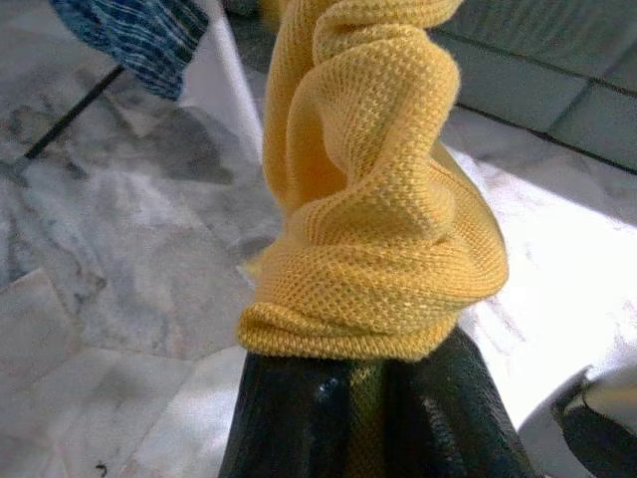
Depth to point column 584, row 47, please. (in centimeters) 68.2
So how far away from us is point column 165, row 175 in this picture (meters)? 0.897
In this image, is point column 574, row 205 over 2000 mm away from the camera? no
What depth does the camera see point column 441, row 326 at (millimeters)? 61
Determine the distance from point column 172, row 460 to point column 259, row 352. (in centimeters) 73.3
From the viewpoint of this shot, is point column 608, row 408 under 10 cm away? no
